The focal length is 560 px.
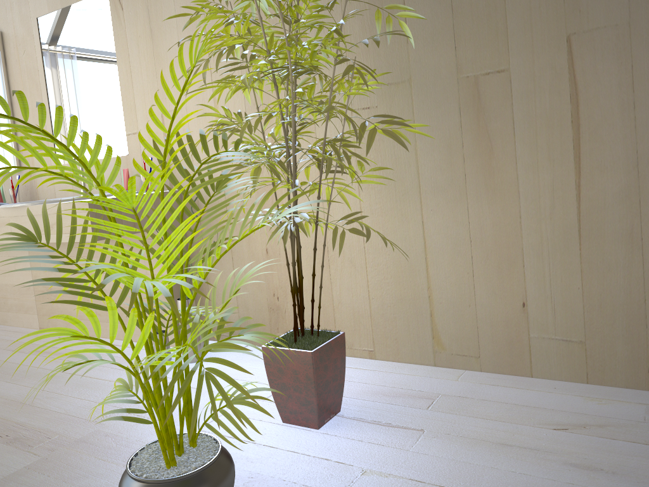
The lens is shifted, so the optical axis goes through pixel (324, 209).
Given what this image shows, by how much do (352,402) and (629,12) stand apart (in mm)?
1538

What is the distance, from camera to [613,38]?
1.75m

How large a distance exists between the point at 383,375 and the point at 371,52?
125 centimetres

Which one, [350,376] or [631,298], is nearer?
[631,298]

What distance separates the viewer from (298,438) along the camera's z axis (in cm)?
173

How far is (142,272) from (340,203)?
1161mm

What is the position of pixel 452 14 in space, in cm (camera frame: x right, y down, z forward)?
(46, -70, 200)

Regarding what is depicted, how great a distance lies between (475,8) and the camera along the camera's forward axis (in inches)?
77.1

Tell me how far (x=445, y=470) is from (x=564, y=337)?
0.73m

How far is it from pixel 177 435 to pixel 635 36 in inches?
68.2

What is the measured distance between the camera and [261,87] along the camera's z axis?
188 centimetres

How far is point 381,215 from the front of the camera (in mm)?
2248

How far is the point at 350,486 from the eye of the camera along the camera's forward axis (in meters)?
1.44

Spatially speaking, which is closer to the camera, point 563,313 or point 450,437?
point 450,437

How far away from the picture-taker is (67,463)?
5.61 feet

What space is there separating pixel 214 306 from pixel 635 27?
1.49 m

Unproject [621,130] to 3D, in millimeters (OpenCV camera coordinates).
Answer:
(935, -248, 1766)

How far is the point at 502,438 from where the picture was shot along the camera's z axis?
5.27 ft

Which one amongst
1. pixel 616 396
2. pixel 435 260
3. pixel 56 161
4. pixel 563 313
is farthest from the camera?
pixel 435 260

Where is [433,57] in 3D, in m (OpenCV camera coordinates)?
(0.40, -0.56, 2.06)

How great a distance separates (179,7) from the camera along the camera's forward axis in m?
2.68

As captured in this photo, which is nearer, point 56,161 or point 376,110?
point 56,161

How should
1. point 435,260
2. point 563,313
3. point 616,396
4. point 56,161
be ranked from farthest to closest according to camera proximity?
point 435,260, point 563,313, point 616,396, point 56,161
